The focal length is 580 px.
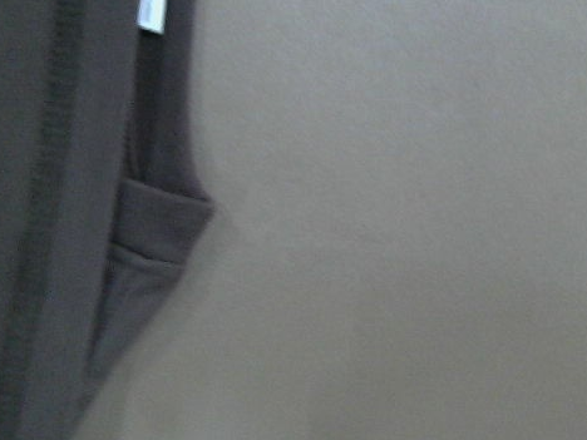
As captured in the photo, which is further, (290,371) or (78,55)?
(290,371)

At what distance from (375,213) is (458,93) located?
46 millimetres

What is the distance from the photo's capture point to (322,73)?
0.558 feet

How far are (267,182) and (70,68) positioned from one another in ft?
0.194

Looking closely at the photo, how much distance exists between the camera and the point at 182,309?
16.6cm

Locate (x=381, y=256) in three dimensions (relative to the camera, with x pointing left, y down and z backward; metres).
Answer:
(-0.027, 0.011, -0.177)

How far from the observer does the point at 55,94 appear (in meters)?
0.152

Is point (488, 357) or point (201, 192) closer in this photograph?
point (201, 192)

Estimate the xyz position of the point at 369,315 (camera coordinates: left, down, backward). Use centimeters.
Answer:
(-2.3, 2.9, -17.7)

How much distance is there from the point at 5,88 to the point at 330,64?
0.087 metres

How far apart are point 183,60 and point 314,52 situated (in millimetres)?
37

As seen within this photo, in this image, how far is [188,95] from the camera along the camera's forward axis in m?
0.162

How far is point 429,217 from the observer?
0.180m

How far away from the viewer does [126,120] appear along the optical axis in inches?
6.09

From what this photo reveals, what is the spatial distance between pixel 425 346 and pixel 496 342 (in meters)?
0.025

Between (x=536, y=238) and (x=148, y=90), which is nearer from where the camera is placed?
(x=148, y=90)

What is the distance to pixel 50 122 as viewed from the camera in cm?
15.2

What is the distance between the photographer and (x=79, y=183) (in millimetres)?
153

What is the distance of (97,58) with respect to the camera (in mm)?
153

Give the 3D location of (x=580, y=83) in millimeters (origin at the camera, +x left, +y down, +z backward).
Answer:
(-95, -46, -188)

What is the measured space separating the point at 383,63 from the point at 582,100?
0.234 ft
